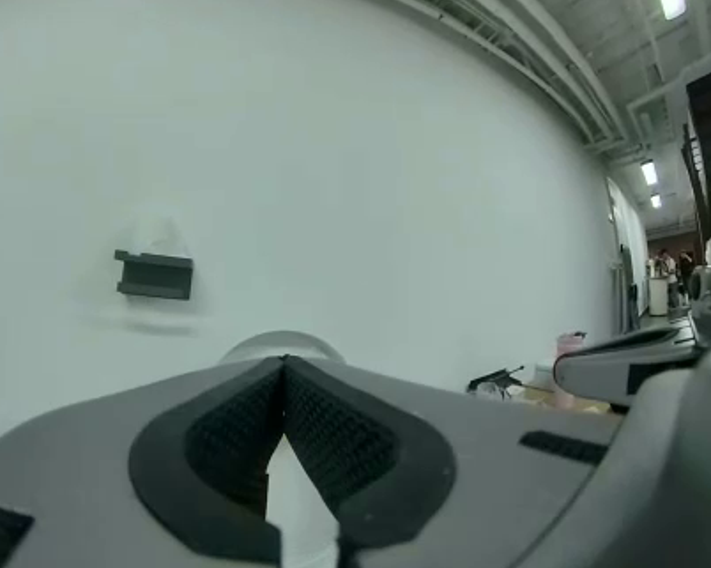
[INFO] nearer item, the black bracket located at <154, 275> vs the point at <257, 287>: The black bracket located at <154, 275>
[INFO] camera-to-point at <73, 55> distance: 31 cm
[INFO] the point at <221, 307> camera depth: 60 cm
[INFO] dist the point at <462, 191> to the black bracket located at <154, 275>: 113 cm
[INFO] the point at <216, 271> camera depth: 59 cm
